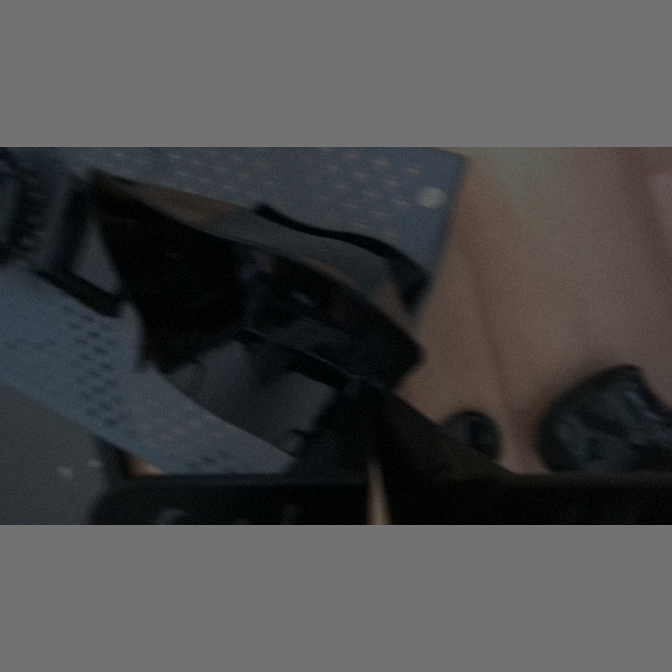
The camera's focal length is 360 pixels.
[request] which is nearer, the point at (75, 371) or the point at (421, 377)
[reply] The point at (75, 371)
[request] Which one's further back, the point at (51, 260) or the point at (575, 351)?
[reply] The point at (575, 351)
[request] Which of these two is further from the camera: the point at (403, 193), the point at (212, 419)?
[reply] The point at (212, 419)
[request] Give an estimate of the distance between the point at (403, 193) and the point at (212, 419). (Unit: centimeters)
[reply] 16.0cm
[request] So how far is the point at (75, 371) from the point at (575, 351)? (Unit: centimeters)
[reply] 36.1cm
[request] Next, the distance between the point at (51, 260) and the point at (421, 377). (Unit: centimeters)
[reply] 27.2cm
